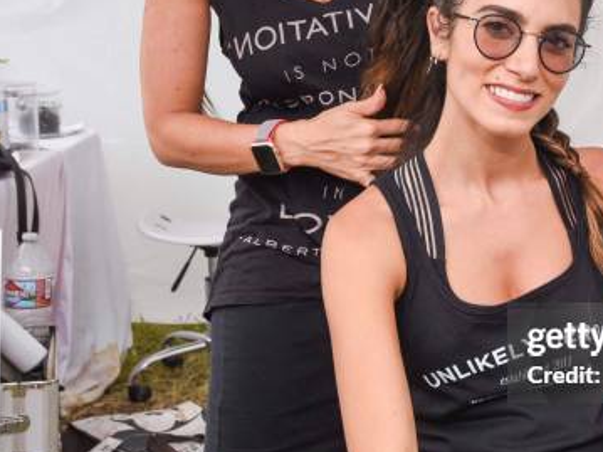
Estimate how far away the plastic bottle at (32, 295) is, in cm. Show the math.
Edges: (36, 232), (31, 335)
Actual span ≈ 22.4 cm
Span in the image = √((36 − 31)² + (335 − 232)²) = 103 px
Focal length ≈ 1150 px
Distance = focal length × actual span / span in the image = 1150 × 22.4 / 103 = 250.1 cm
